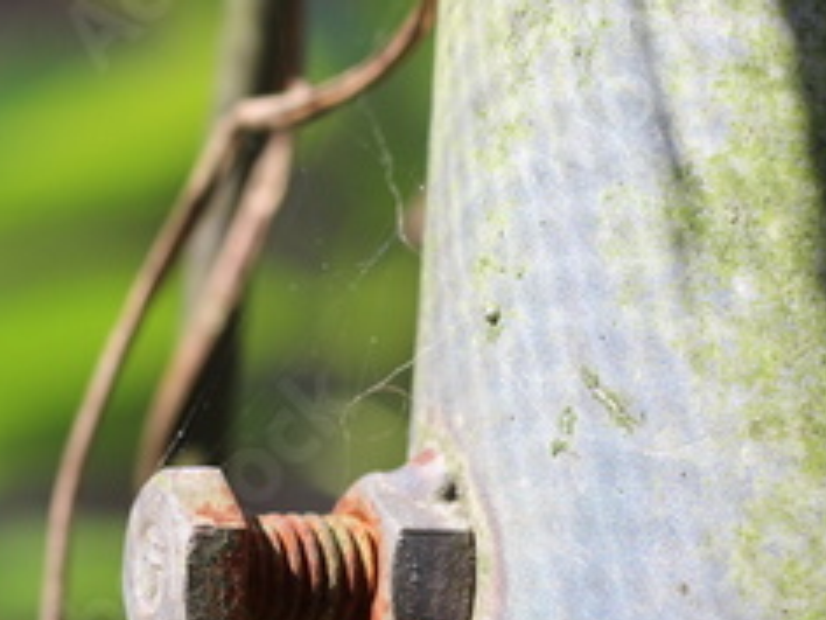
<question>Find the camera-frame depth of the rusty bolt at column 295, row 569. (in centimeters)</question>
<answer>32.1 cm</answer>
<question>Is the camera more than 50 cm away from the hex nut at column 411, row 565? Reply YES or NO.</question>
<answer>NO</answer>
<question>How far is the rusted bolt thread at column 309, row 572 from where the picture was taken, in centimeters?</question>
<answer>32.2 cm</answer>
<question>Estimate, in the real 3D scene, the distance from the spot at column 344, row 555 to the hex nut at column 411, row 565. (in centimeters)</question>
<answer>0.6 cm</answer>
